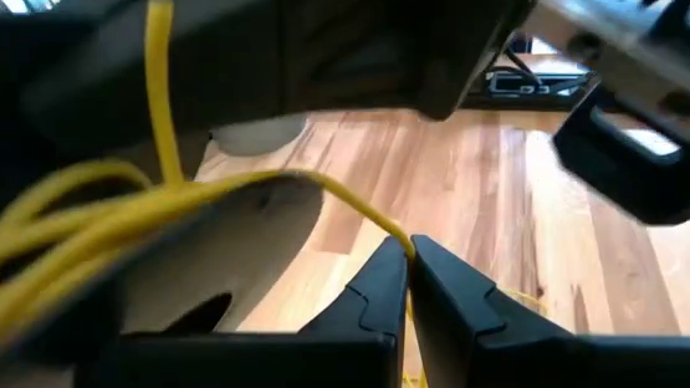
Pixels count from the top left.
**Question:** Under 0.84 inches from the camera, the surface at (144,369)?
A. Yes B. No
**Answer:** B

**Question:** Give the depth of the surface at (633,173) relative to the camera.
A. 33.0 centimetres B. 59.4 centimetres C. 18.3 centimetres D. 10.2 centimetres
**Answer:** D

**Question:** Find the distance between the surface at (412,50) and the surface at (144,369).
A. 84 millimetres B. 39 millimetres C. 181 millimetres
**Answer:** A

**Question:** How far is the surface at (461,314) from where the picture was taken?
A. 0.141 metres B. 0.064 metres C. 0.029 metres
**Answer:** B

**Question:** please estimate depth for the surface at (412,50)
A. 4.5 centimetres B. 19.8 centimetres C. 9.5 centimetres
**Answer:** C

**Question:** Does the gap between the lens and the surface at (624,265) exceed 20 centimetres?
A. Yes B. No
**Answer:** A

